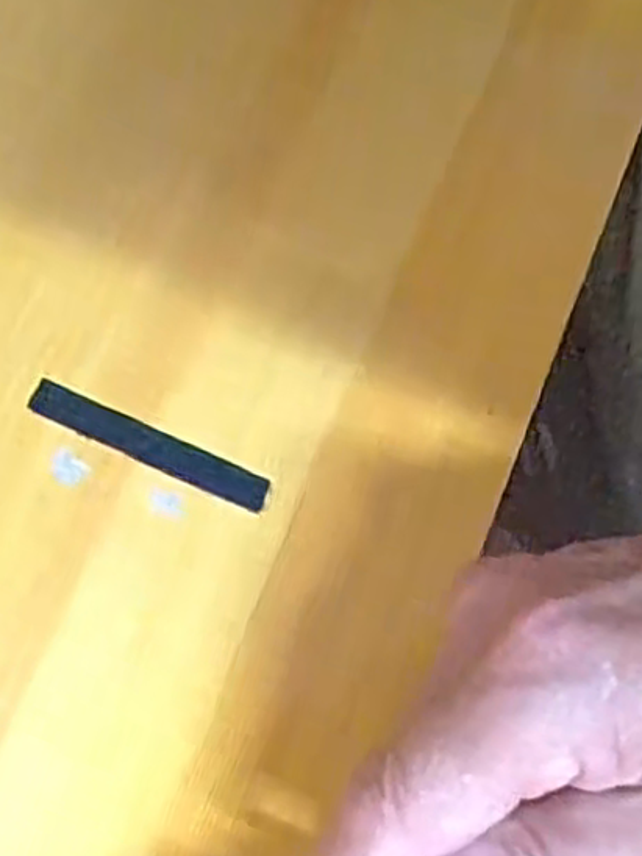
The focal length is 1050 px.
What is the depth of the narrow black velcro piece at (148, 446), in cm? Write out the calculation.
Edges: (32, 394), (267, 499)
Physical size: about 7.3 cm
Size in pixels = sqrt((267 - 32)^2 + (499 - 394)^2) = 257 px
Depth = focal length * physical size / size in pixels = 1050 * 7.3 / 257 = 29.8 cm
